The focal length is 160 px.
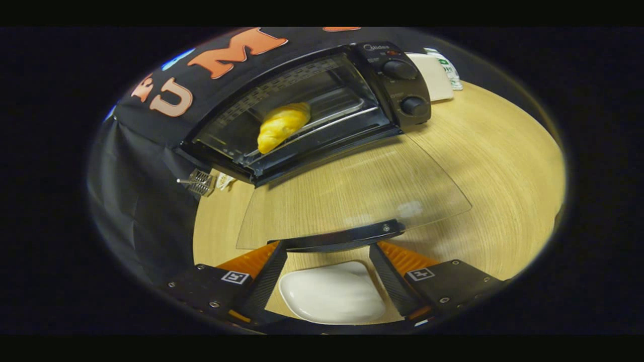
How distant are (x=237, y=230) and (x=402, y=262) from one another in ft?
1.217

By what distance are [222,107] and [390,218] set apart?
28.0 centimetres

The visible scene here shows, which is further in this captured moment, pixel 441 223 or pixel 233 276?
pixel 441 223

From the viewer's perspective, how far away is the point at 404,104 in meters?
0.166

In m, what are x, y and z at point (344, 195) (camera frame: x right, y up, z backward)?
(0.028, -0.013, -0.242)

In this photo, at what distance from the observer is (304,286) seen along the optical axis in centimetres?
19.3

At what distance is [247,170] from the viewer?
1.010 ft

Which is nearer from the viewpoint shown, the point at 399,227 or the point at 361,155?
the point at 399,227

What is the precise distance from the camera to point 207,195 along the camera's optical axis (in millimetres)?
600

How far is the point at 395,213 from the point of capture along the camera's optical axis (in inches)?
7.40

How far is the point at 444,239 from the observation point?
0.459ft

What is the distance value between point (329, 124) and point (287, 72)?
0.119 meters

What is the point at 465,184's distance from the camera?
0.500 ft

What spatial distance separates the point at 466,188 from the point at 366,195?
140 millimetres

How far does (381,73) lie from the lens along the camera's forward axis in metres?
0.127

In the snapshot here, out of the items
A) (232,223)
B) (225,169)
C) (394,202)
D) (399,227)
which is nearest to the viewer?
(399,227)

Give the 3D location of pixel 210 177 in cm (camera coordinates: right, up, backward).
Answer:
(-52.4, 5.4, -61.2)

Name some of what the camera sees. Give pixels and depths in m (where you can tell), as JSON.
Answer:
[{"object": "counter", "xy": [503, 166]}, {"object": "door", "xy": [352, 196], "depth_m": 0.234}, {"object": "toaster oven", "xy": [307, 108], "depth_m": 0.245}, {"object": "plate", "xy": [332, 294], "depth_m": 0.169}, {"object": "bread", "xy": [283, 125], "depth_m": 0.211}, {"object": "handle", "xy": [347, 236], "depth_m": 0.150}]
